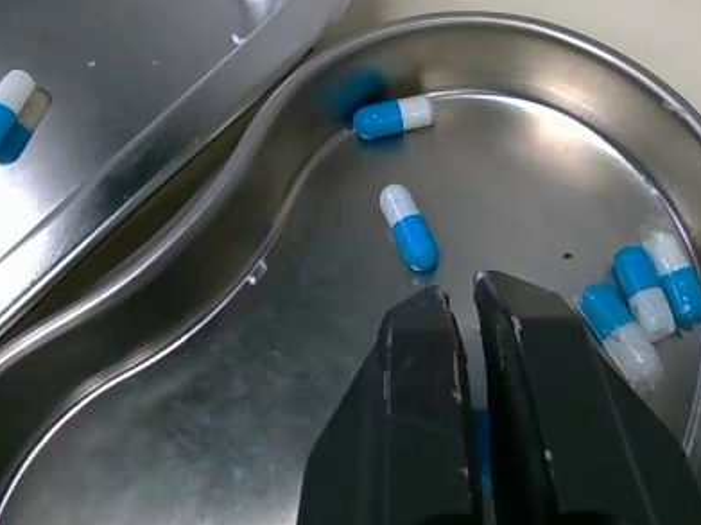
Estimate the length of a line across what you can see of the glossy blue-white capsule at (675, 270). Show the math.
Actual span ≈ 2.1 cm
Endpoints: (658, 231), (699, 325)
Span in the image = √((699 − 658)² + (325 − 231)²) = 103 px
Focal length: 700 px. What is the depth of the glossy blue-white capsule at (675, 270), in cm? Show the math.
Depth = focal length × actual span ÷ span in the image = 700 × 2.1 ÷ 103 = 14.3 cm
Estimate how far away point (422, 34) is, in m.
0.16
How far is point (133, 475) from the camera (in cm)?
13.0
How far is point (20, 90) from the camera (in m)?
0.17
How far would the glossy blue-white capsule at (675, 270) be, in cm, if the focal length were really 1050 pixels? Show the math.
Depth = focal length × actual span ÷ span in the image = 1050 × 2.1 ÷ 103 = 21.4 cm
